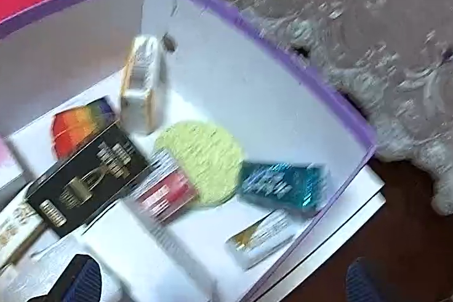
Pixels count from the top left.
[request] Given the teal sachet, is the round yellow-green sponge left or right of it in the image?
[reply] left
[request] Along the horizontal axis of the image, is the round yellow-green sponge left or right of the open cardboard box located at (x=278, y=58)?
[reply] left
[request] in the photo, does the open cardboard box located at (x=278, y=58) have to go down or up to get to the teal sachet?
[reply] down
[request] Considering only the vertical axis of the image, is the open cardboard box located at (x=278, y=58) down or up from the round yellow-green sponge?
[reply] up
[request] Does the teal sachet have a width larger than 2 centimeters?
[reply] yep
